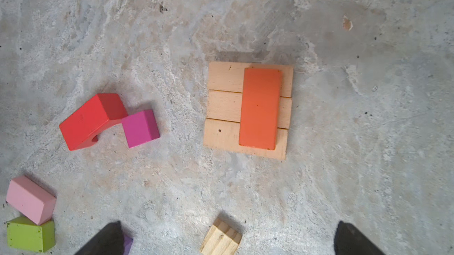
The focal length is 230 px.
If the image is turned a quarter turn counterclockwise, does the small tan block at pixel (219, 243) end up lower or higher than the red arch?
higher

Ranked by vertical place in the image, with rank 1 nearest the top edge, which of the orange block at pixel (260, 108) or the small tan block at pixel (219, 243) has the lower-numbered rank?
the orange block

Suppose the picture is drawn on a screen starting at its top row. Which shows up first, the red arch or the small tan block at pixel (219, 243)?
the red arch

